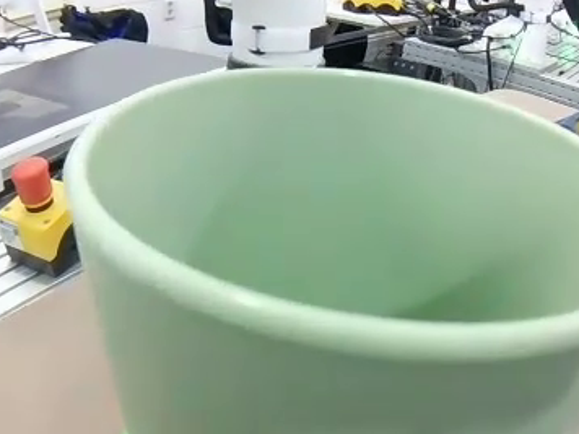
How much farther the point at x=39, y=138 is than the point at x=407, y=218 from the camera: 564 mm.
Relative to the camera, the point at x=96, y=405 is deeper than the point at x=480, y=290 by 130 mm.
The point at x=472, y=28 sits 1751 mm from the camera.
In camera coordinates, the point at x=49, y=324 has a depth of 291 mm.
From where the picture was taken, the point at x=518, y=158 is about 105 mm away.
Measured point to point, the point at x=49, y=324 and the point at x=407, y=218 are 234 mm apart.
